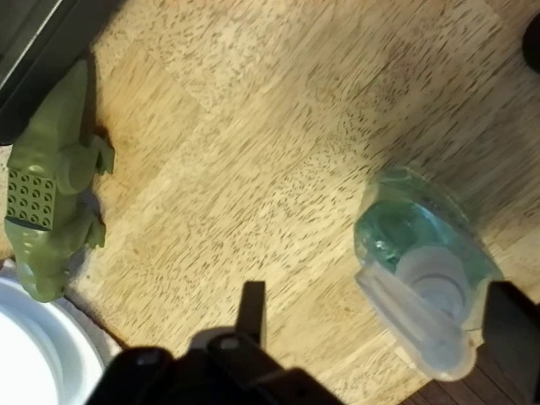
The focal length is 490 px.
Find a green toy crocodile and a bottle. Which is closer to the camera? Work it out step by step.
Green toy crocodile: at (58, 157), depth ≈ 28.9 cm
Bottle: at (424, 276), depth ≈ 17.5 cm
Depths: 17.5 < 28.9
Answer: bottle
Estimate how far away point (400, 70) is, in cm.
28.3
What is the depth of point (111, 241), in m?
0.350
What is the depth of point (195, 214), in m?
0.332
